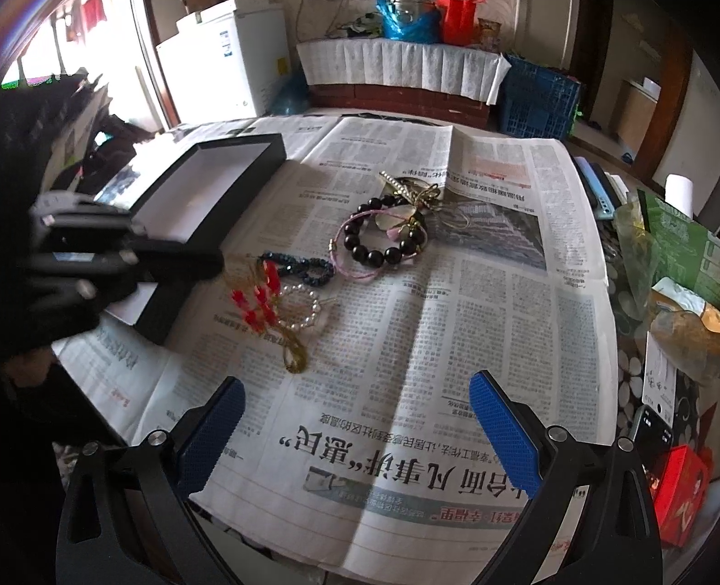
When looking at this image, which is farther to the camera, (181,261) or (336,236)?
(336,236)

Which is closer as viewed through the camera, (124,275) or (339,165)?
(124,275)

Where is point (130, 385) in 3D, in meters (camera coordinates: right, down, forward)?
(-0.209, 0.084, 0.182)

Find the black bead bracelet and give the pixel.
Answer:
[386,240]

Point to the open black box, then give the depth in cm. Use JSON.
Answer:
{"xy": [213, 194], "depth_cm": 31.9}

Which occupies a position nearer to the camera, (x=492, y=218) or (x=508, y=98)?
(x=492, y=218)

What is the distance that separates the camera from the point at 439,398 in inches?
6.70

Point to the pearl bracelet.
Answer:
(304, 310)

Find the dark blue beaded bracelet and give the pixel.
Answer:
(297, 267)

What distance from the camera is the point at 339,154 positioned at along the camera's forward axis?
0.346m

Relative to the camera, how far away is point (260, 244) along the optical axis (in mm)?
260

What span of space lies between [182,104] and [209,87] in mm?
355

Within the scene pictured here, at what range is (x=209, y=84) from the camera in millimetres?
1289

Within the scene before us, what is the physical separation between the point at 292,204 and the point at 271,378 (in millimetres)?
188

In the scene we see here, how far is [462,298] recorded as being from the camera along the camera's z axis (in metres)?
0.212

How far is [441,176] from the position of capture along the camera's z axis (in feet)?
1.001

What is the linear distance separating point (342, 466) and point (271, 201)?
0.893 ft

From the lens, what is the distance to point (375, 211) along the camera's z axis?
0.832ft

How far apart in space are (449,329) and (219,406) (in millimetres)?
164

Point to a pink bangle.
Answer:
[340,253]

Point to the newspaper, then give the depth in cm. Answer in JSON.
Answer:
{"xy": [450, 340], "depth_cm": 19.4}

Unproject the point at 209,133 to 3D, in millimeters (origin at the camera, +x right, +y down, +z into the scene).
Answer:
(-320, -340, 465)

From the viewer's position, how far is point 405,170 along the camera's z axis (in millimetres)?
320
